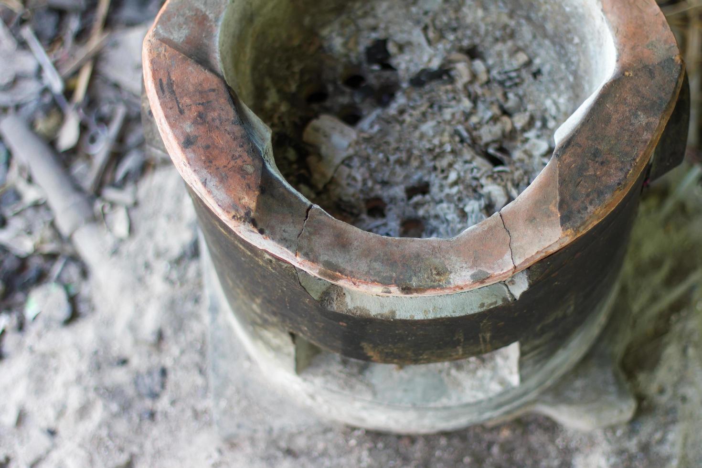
**Question:** What's the depth of the dry stick @ (106,148) in this frame? Measure in millimeters.
**Answer:** 708 mm.

**Question:** If you measured straight from the surface at (321,38) to the dry stick @ (106,148) with a ruler, what would you get? Measure in millimeters.
**Answer:** 208 mm.

**Question:** The surface at (123,86) or the surface at (321,38), farther from camera?
**Answer:** The surface at (123,86).

